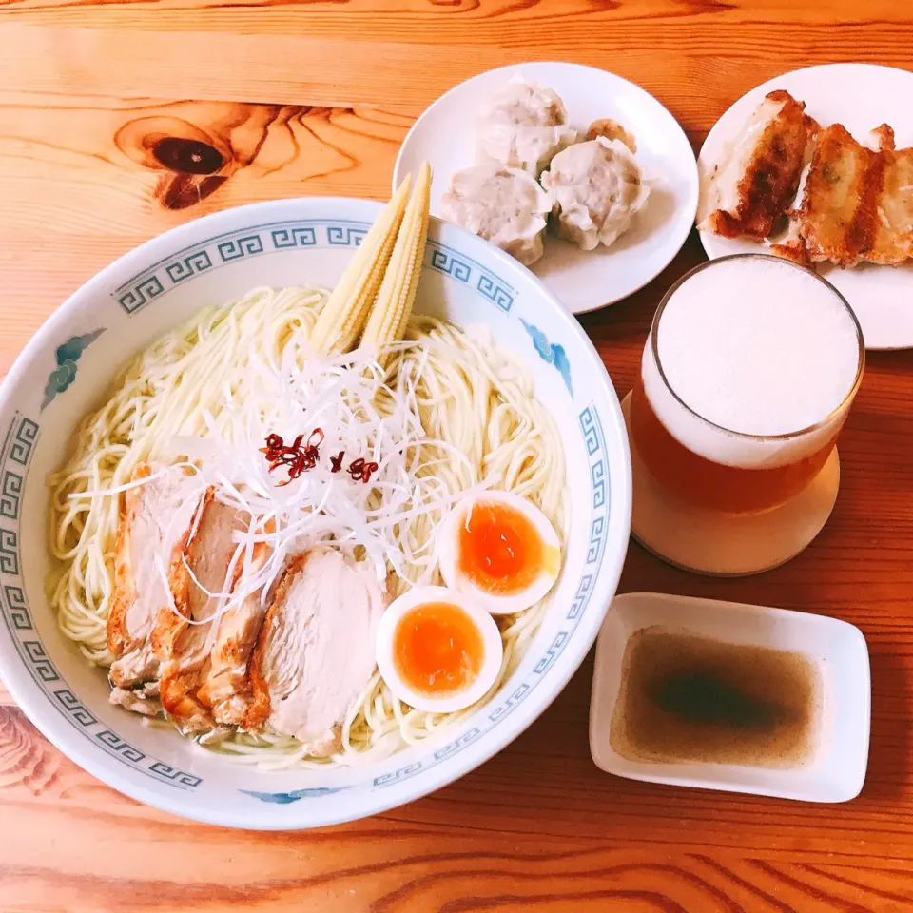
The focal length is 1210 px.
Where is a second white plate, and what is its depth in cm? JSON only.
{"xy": [584, 108], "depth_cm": 51.9}
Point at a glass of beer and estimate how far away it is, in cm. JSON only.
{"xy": [746, 385], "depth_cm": 38.9}
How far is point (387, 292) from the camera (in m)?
0.424
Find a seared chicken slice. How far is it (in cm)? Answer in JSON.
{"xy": [194, 608], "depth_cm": 40.5}
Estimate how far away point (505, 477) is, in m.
0.433
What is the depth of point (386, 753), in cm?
39.0
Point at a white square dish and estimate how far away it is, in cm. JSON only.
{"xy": [751, 631], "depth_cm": 42.4}
